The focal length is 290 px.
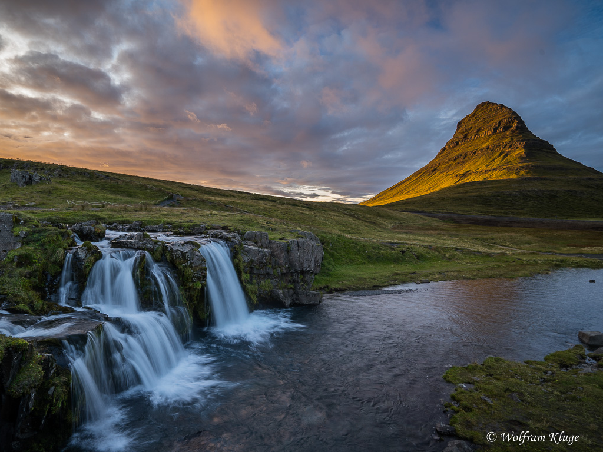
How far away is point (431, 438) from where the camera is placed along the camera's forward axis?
10.1 m

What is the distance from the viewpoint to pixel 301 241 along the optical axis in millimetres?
27354

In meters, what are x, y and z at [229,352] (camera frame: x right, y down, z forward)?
(-4.19, 7.41, 17.00)

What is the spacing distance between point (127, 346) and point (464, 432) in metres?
14.0

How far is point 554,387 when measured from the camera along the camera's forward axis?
1256 centimetres

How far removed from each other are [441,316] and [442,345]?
5.58 metres

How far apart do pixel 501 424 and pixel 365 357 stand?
21.6 ft

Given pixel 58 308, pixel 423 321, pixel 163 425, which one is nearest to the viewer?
pixel 163 425

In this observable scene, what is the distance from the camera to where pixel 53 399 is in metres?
8.92

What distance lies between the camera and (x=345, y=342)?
18.0 meters

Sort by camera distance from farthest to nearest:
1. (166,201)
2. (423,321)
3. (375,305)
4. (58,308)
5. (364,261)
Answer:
(166,201), (364,261), (375,305), (423,321), (58,308)

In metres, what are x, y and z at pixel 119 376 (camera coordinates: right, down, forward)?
(-7.95, 6.60, 12.53)

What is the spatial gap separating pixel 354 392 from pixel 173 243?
46.7 feet

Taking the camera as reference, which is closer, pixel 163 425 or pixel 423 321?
pixel 163 425

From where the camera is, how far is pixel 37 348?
947 centimetres

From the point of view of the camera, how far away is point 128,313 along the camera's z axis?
610 inches

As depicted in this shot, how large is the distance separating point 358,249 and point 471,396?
3229cm

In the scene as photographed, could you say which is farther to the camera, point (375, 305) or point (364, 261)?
point (364, 261)

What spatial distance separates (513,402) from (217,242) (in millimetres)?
19914

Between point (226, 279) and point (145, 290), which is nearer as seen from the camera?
point (145, 290)

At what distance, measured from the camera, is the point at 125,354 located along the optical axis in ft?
42.7

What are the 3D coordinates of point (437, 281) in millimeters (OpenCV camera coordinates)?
(15874, 6560, 34742)

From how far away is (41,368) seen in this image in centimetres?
856
